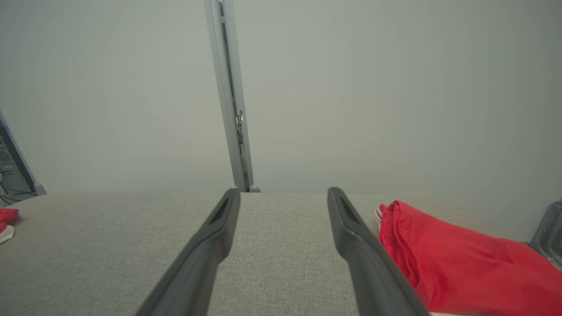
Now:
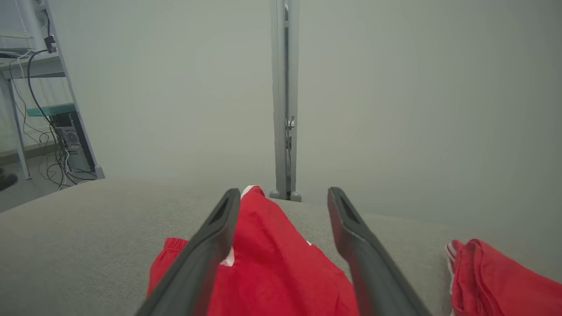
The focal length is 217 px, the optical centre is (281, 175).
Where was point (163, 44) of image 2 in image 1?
[95, 45]
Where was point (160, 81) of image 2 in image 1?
[96, 84]
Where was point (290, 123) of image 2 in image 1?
[240, 118]
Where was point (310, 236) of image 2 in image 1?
[259, 220]
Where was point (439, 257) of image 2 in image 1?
[372, 222]
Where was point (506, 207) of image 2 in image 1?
[437, 176]
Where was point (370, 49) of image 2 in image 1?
[305, 42]
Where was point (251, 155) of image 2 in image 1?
[205, 153]
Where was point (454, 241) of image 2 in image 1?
[380, 205]
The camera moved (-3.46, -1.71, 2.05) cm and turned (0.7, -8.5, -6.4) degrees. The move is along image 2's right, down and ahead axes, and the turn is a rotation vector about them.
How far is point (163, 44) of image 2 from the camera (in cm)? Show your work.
Same point in image 1: (95, 45)
Lens distortion: too large to triangulate
Depth by eye ≈ 68.2 cm
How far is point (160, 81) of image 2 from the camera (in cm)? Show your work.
Same point in image 1: (96, 84)
Lens distortion: small
With the camera's turn undone = (96, 84) rotated by (-0.7, 8.5, 6.4) degrees = (156, 80)
Shift in x = 156 − 160 = -4 px, too small to triangulate
Depth by eye ≈ 74.0 cm
